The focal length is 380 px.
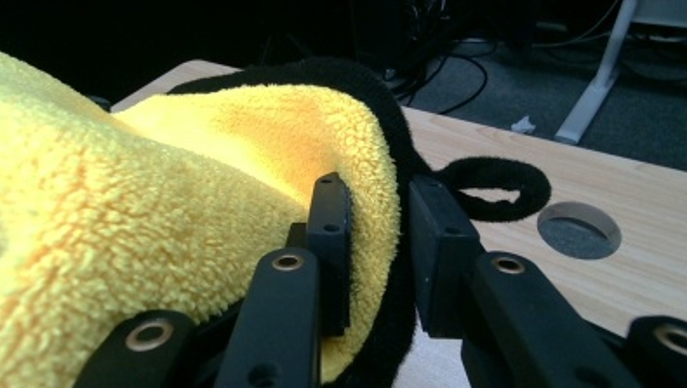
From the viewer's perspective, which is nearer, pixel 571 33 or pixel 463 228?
pixel 463 228

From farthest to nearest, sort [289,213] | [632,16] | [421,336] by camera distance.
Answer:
[632,16] → [421,336] → [289,213]

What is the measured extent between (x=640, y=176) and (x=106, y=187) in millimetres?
333

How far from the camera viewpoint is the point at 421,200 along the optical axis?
8.6 centimetres

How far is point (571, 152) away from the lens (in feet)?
0.994

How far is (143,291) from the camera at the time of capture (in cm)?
6.4

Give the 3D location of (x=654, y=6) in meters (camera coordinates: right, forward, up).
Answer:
(0.935, 1.122, 0.565)

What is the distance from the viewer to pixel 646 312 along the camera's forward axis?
209 mm

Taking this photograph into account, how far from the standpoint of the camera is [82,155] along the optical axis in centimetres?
6.8

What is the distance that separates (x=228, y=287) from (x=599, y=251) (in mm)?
248

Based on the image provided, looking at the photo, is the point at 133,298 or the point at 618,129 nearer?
the point at 133,298

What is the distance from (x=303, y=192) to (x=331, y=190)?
0.96 inches

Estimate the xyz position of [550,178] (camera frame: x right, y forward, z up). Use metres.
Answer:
(0.159, 0.288, 0.012)

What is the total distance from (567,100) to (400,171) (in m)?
1.514

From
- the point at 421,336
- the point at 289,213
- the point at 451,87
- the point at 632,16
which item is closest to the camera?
the point at 289,213

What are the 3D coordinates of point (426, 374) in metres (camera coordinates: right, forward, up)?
(0.046, 0.207, -0.099)

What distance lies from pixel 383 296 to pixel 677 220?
0.262m

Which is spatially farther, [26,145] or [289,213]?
[289,213]

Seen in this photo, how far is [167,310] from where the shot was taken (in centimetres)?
6.1

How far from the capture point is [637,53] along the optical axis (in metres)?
1.469

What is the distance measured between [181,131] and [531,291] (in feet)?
0.418

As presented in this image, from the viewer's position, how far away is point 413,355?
21.5 cm

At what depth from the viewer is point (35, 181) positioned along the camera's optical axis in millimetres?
64
